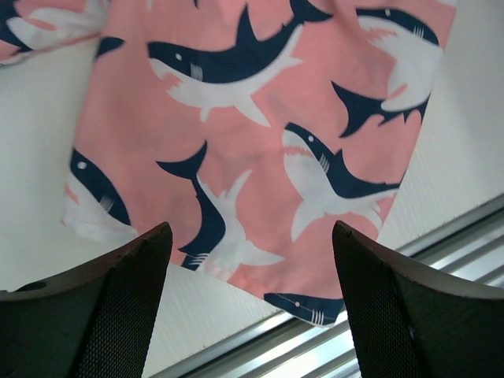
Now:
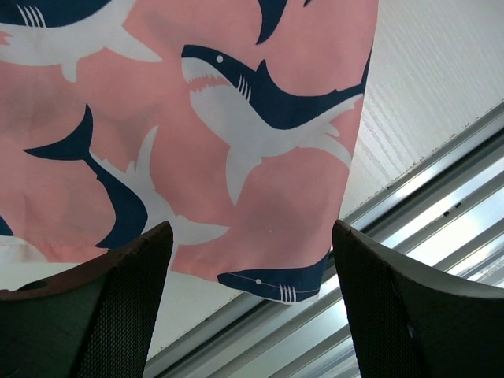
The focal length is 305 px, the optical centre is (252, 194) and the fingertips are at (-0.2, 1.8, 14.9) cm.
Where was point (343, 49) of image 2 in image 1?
[394, 158]
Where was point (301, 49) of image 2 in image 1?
[368, 150]
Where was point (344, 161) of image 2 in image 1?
[377, 228]
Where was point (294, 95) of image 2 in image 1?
[356, 178]
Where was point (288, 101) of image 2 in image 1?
[352, 180]
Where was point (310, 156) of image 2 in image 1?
[358, 220]
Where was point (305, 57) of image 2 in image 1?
[370, 156]
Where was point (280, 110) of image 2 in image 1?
[345, 184]
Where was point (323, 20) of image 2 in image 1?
[386, 137]
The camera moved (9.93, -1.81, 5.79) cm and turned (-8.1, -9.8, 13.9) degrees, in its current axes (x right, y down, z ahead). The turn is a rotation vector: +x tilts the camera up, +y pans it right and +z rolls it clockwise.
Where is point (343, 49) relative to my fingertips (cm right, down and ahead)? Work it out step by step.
Same point in image 1: (394, 158)
Lens distortion: small
Without the rotation = (394, 158) rotated by (8.1, 9.8, -13.9) degrees = (449, 62)
Shift in x = 449 - 343 = 106 px
Pixels from centre = 449 - 252 = 197 px
Depth = (focal length · move right - pixels from centre · move ahead) / shift = (305 · 9.93 - 197 · 5.79) / 106 = (3028.65 - 1140.63) / 106 = 1888.02 / 106 = 17.8 cm
Right of the camera ≈ 5.4 cm
Down from the camera ≈ -8.6 cm
Offset = (right, down, depth) - fingertips = (5.4, -8.6, 17.8) - (-0.2, 1.8, 14.9) = (5.6, -10.4, 2.9) cm
Between the fingers? no
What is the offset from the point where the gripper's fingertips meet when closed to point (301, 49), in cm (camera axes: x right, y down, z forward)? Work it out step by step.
Same point in image 1: (368, 150)
Lens distortion: small
Without the rotation = (368, 150) rotated by (8.1, 9.8, -13.9) degrees = (416, 62)
Shift in x = 416 - 301 = 115 px
Pixels from centre = 416 - 252 = 164 px
Depth = (focal length · move right - pixels from centre · move ahead) / shift = (305 · 9.93 - 164 · 5.79) / 115 = (3028.65 - 949.56) / 115 = 2079.09 / 115 = 18.1 cm
Right of the camera = (x - centre x) · depth / focal length = (301 - 252) · 18.1 / 305 = 2.9 cm
Down from the camera = (y - centre y) · depth / focal length = (49 - 194) · 18.1 / 305 = -8.6 cm
Offset = (right, down, depth) - fingertips = (2.9, -8.6, 18.1) - (-0.2, 1.8, 14.9) = (3.1, -10.4, 3.2) cm
Between the fingers? no
